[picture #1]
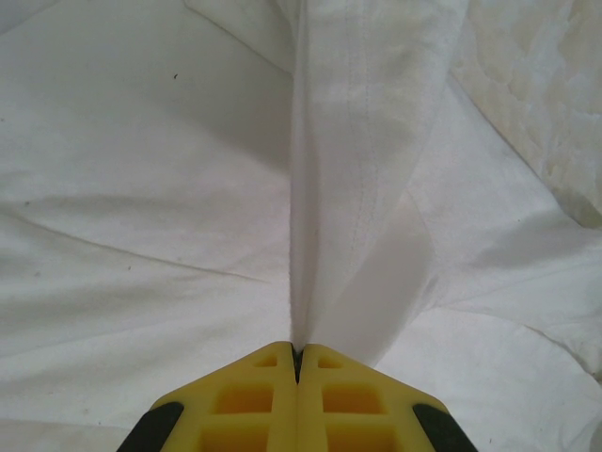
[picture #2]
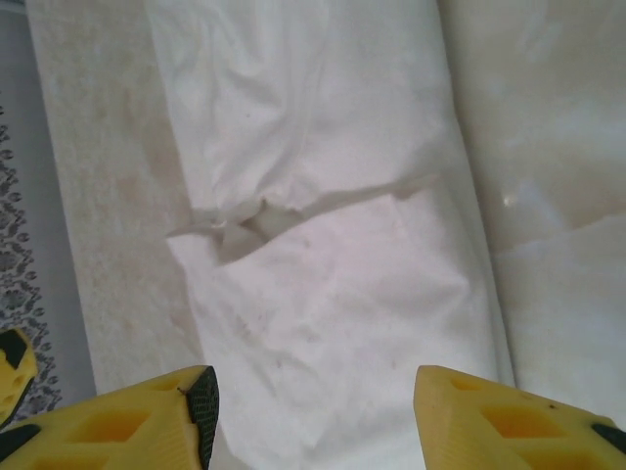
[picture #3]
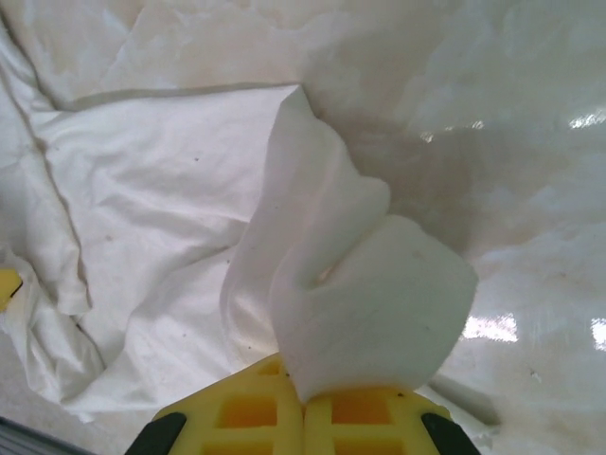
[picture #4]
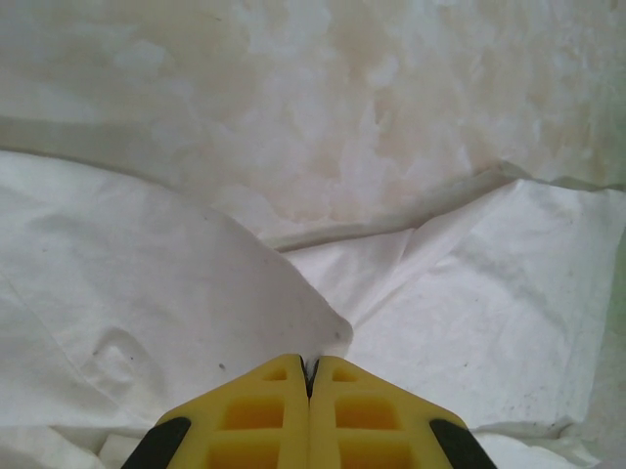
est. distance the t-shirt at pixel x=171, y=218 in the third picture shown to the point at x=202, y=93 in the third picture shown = 3.7 inches.
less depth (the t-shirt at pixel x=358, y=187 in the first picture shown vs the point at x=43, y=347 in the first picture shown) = The point at x=43, y=347 in the first picture shown.
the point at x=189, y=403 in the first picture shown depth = 2.5 inches.
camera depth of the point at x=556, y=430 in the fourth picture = 15.2 inches.
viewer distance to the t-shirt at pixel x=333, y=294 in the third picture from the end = 8.2 inches.
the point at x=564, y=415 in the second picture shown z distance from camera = 2.6 inches.
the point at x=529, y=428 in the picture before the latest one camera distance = 8.0 inches.
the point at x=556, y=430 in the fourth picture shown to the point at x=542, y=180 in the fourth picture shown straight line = 10.2 inches.
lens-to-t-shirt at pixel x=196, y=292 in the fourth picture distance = 7.3 inches.
